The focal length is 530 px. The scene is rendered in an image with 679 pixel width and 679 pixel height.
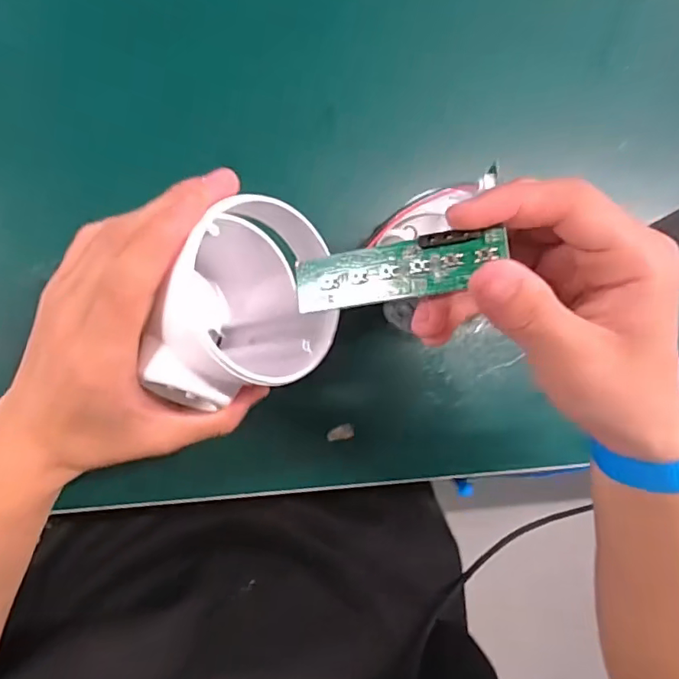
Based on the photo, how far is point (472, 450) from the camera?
34.5 cm

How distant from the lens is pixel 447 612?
396 mm

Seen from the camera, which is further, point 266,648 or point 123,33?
point 123,33

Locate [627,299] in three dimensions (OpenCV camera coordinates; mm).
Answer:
(100, -14, 185)

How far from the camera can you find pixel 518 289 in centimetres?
17.4

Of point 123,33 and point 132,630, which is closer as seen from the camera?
point 132,630

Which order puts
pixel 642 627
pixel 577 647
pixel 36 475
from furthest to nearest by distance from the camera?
pixel 577 647 → pixel 642 627 → pixel 36 475

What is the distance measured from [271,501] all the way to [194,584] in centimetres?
7.1

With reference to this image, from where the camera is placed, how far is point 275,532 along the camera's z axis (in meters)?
0.371

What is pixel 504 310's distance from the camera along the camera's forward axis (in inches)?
6.97

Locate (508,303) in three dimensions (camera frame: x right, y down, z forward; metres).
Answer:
(0.055, -0.012, 0.175)

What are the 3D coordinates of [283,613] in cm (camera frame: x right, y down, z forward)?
(-3.7, 18.2, 35.4)

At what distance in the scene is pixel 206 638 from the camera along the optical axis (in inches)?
13.49

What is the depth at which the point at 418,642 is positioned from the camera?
1.145 feet

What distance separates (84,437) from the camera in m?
0.234

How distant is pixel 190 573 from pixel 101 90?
0.368 metres

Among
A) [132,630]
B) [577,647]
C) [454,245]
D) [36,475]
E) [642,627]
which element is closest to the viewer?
[454,245]

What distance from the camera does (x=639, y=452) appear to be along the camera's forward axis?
0.216m

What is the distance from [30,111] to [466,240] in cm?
37.4

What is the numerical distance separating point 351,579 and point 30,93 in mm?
422

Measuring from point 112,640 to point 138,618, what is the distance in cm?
1.8

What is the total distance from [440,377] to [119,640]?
0.256m

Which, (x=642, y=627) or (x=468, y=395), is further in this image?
(x=468, y=395)
